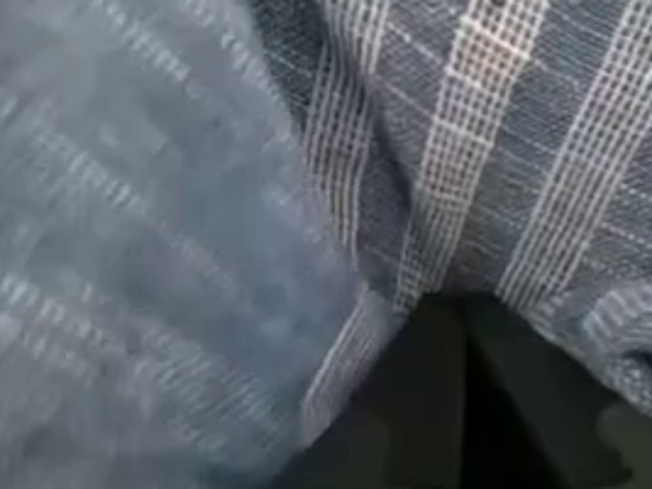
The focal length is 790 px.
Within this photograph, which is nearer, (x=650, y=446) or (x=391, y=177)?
(x=650, y=446)

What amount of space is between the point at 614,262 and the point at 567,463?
0.035 meters

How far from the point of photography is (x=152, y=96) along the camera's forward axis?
0.085 metres

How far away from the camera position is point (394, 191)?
0.319 ft

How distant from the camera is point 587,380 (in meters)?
0.074

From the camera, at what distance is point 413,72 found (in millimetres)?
90

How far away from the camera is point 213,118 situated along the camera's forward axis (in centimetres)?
8.8

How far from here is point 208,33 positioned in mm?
87

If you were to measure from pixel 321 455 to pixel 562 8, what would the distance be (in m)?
0.054

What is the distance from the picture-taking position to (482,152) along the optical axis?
91 mm

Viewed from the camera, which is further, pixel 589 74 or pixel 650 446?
pixel 589 74

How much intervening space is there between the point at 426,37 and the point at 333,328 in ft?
0.118

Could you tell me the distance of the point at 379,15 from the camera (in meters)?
0.089

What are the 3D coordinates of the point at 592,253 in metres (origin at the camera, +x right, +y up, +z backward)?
(0.031, -0.001, -0.091)

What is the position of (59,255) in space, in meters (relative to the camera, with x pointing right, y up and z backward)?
(-0.027, -0.001, -0.083)

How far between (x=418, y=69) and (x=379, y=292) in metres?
0.028

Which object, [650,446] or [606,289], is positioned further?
[606,289]

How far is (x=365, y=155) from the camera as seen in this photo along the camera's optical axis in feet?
0.316

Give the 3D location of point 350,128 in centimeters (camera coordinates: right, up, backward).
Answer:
(0.3, 1.4, -9.6)

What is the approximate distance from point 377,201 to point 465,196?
0.011m
